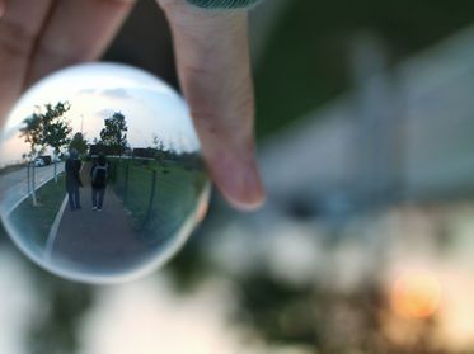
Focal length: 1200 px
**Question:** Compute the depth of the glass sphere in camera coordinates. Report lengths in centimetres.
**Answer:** about 34.4 centimetres

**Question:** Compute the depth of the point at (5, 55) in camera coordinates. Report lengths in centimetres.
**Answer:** about 45.8 centimetres

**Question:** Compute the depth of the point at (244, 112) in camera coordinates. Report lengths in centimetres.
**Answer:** about 42.4 centimetres

